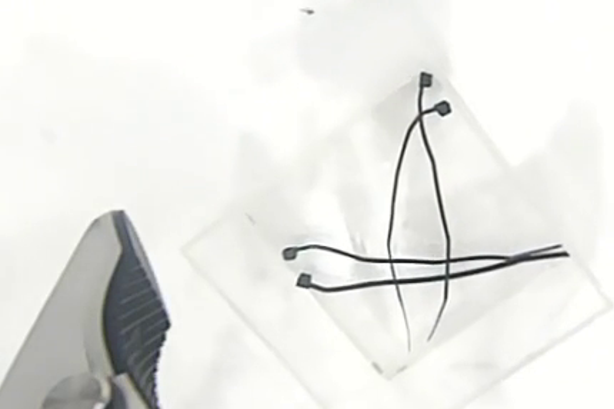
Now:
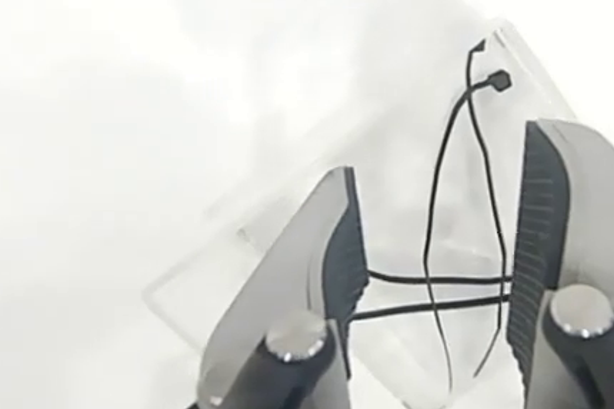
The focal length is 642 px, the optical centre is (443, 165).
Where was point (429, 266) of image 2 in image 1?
[391, 250]
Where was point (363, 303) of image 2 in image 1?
[337, 279]
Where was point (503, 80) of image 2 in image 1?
[445, 108]
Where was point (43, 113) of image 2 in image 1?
[108, 129]
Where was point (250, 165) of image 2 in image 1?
[258, 169]
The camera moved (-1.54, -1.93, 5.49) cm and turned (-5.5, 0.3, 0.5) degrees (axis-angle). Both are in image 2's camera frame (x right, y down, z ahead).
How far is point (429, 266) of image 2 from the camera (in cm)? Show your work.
Match in image 1: (391, 250)
Lens distortion: small
Corrected for the turn = (391, 250) rotated by (5.5, -0.3, -0.5) degrees = (389, 188)
Shift in y = 188 - 266 = -78 px
Pixels from centre = 188 - 165 = 23 px
Depth = (focal length * move down - pixels from centre * move ahead) / shift = (642 * (-1.93) - 23 * 5.49) / (-78) = (-1239.06 - 126.27) / (-78) = -1365.33 / (-78) = 17.5 cm
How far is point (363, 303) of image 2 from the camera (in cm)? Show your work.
Match in image 1: (337, 279)
Lens distortion: small
Corrected for the turn = (337, 279) rotated by (5.5, -0.3, -0.5) degrees = (336, 217)
Shift in y = 217 - 303 = -86 px
Pixels from centre = 217 - 165 = 52 px
Depth = (focal length * move down - pixels from centre * move ahead) / shift = (642 * (-1.93) - 52 * 5.49) / (-86) = (-1239.06 - 285.48) / (-86) = -1524.54 / (-86) = 17.7 cm
